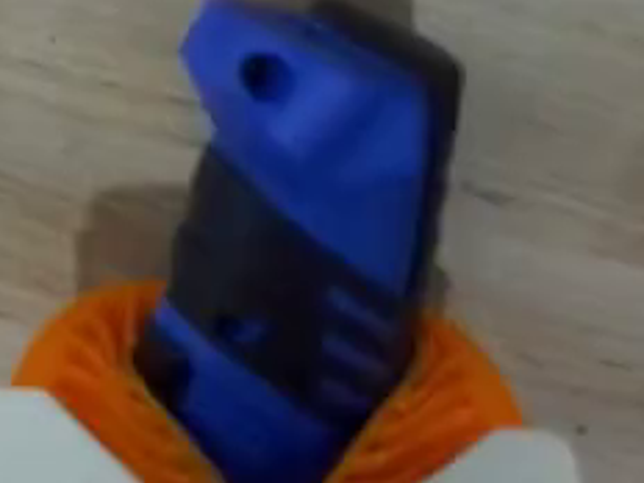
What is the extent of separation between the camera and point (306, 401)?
6.75 inches

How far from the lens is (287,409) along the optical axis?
172 millimetres

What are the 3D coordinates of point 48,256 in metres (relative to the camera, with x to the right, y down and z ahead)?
(-0.052, 0.003, 0.191)

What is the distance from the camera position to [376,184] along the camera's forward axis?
170mm

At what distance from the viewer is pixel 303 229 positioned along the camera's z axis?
6.69 inches

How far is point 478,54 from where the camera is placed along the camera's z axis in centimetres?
18.1

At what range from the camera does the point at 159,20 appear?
0.173m

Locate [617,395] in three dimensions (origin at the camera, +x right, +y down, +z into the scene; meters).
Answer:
(0.062, 0.033, 0.220)

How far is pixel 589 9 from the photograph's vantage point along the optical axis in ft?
0.588

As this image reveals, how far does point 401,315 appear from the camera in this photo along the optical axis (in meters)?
0.172

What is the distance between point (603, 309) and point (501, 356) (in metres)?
0.022

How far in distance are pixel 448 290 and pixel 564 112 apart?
4.1 centimetres

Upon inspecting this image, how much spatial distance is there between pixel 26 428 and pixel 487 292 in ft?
0.310

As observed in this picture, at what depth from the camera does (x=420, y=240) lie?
0.172m

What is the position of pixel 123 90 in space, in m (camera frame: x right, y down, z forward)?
(-0.035, -0.027, 0.177)

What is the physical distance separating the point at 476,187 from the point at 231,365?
0.058 meters

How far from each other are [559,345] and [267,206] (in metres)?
0.077
